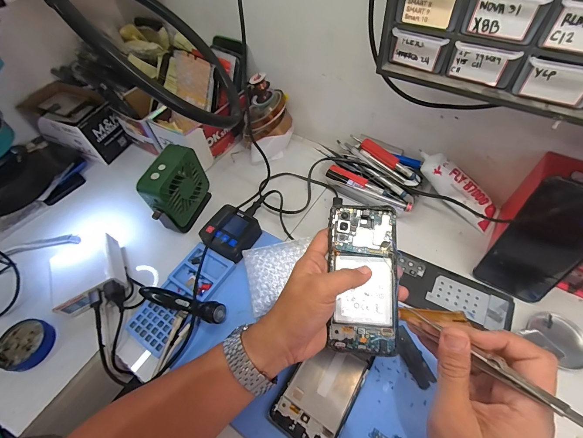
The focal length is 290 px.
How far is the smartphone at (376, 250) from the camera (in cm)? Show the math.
Edges: (363, 206), (362, 353)
True size across the view ≈ 16.1 cm
Size in pixels = sqrt((363 - 362)^2 + (353 - 206)^2) = 147 px
Depth = focal length * true size / size in pixels = 290 * 16.1 / 147 = 31.8 cm
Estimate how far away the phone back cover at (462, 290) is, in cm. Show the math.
Edges: (400, 277), (511, 323)
True size across the view ≈ 16.1 cm
Size in pixels = sqrt((511 - 400)^2 + (323 - 277)^2) = 120 px
Depth = focal length * true size / size in pixels = 290 * 16.1 / 120 = 38.9 cm
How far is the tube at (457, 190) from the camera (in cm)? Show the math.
Edges: (421, 151), (495, 216)
True size across the view ≈ 14.9 cm
Size in pixels = sqrt((495 - 421)^2 + (216 - 151)^2) = 98 px
Depth = focal length * true size / size in pixels = 290 * 14.9 / 98 = 44.1 cm
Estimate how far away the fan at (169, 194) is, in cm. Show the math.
Edges: (196, 155), (152, 218)
True size across the view ≈ 12.0 cm
Size in pixels = sqrt((196 - 152)^2 + (218 - 155)^2) = 77 px
Depth = focal length * true size / size in pixels = 290 * 12.0 / 77 = 45.2 cm
